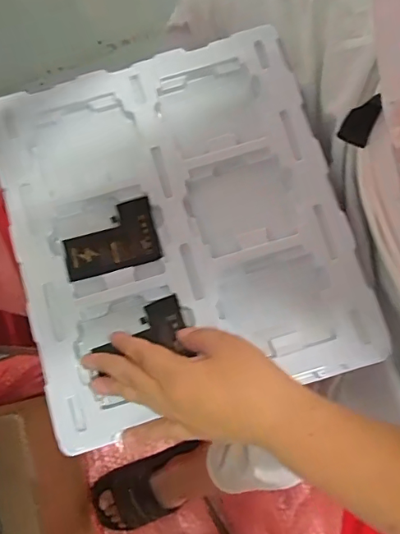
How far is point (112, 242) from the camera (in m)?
0.413
